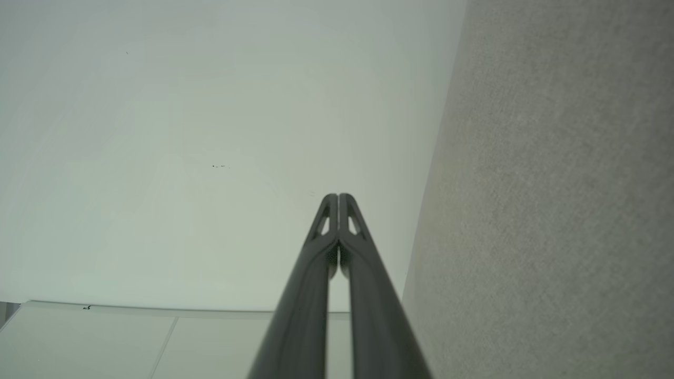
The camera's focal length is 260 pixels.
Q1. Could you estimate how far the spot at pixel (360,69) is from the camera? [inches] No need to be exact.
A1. approximately 21in

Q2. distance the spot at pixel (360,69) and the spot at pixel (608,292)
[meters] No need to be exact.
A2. approximately 0.52m

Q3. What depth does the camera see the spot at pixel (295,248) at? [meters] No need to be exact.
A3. approximately 0.86m

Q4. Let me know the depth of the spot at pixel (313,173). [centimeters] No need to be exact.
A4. approximately 69cm

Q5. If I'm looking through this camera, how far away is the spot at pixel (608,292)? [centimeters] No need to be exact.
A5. approximately 13cm

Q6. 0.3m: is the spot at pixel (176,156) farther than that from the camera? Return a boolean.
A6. true

